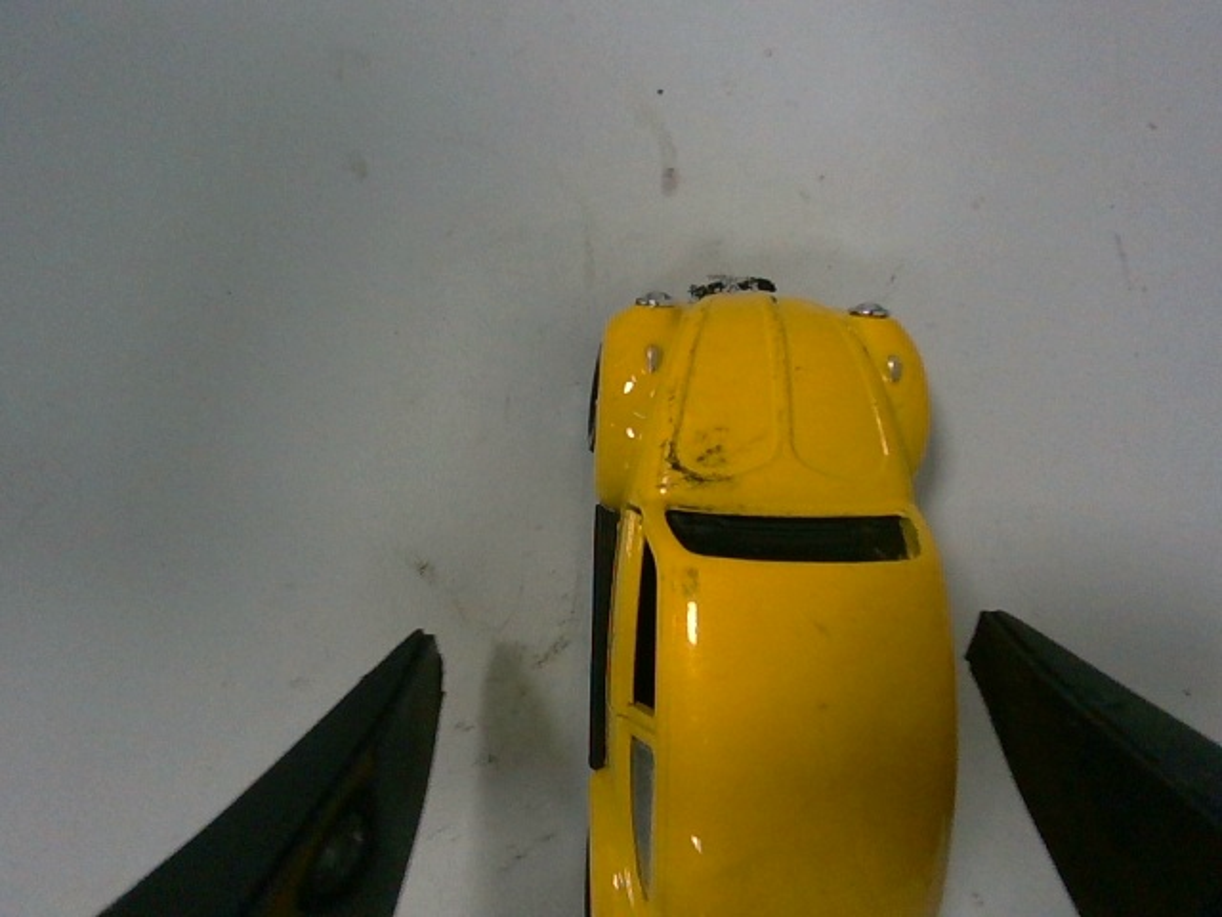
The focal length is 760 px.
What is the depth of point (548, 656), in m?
0.12
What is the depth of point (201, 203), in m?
0.13
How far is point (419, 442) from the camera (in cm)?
12.7
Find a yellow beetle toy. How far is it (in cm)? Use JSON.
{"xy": [774, 633], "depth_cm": 8.6}
